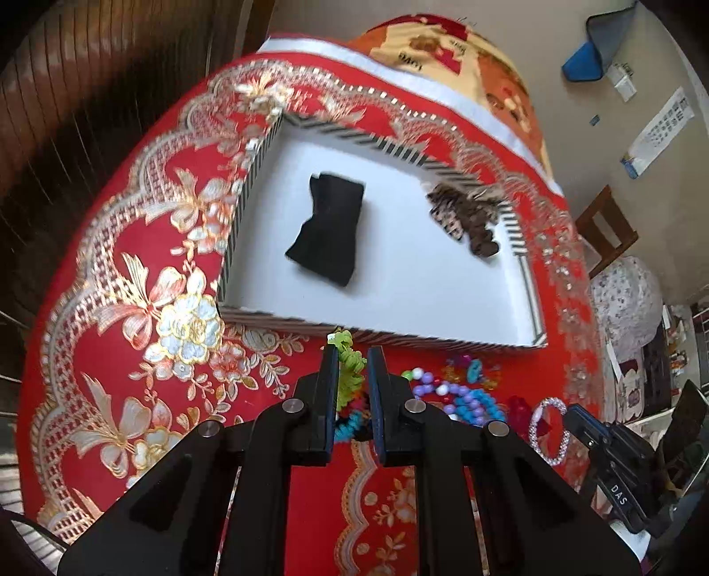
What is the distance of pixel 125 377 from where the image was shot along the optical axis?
5.41 inches

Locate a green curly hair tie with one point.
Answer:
(349, 371)

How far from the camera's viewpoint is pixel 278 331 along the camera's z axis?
193 mm

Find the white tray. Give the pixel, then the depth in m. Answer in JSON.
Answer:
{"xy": [398, 284], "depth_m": 0.246}

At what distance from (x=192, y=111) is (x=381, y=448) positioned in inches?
15.10

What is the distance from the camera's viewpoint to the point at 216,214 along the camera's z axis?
0.211 m

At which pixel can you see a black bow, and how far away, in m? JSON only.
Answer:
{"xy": [331, 227], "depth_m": 0.200}

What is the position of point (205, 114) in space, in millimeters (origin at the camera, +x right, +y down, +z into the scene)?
(-181, -218, 251)

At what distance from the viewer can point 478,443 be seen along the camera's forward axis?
6.1 centimetres

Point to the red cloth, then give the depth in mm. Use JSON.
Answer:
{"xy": [133, 265], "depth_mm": 167}

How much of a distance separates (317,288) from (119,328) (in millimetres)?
163

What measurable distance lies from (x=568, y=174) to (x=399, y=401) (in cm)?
112.4

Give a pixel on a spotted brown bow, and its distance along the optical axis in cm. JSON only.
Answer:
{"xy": [469, 213], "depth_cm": 30.6}

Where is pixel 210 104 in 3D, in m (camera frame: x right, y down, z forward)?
(-0.182, -0.240, 0.258)

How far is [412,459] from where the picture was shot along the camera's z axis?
0.063 metres

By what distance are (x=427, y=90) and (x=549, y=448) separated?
0.578 metres

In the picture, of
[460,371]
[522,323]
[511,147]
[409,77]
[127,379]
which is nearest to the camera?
[127,379]

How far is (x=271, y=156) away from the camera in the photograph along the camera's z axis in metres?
0.241

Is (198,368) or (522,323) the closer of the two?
(198,368)

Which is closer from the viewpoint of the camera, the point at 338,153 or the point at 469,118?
the point at 338,153

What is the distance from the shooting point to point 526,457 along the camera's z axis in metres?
0.049

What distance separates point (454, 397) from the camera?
220 mm
